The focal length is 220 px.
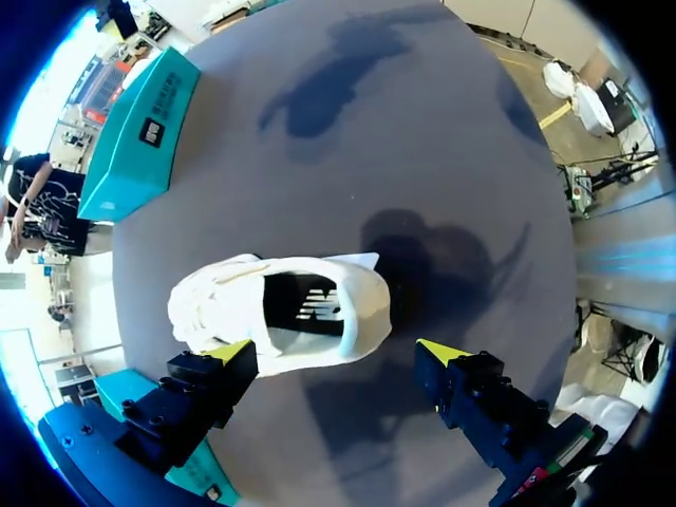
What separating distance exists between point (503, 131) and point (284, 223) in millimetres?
319

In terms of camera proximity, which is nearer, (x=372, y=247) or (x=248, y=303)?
(x=248, y=303)

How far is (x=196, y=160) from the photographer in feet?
1.005

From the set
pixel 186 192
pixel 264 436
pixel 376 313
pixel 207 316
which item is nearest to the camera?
pixel 376 313

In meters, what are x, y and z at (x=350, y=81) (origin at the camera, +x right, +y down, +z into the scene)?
(0.020, -0.258, 0.250)

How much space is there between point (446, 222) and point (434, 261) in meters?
0.045

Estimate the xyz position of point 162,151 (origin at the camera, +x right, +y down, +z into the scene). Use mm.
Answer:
(-333, -205, 293)

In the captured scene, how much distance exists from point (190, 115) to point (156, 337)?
46.5 centimetres

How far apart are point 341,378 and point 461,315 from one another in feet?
0.506

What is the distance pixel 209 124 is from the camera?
307mm

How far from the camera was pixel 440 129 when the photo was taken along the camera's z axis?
22.1 centimetres

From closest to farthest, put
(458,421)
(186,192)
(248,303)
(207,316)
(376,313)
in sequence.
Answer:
1. (458,421)
2. (376,313)
3. (248,303)
4. (207,316)
5. (186,192)

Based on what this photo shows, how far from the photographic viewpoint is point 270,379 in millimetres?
257

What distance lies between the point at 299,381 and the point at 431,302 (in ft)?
0.607

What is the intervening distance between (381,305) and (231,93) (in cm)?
44.2

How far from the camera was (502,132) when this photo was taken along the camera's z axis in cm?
20.0

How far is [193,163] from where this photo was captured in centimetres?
30.8

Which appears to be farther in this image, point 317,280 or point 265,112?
point 265,112

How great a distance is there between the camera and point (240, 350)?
0.086 m

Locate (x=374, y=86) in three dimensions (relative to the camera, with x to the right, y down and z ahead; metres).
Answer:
(0.054, -0.243, 0.242)

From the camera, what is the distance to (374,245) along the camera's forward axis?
0.774 ft

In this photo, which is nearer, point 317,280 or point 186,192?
point 317,280

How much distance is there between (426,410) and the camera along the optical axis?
0.694ft
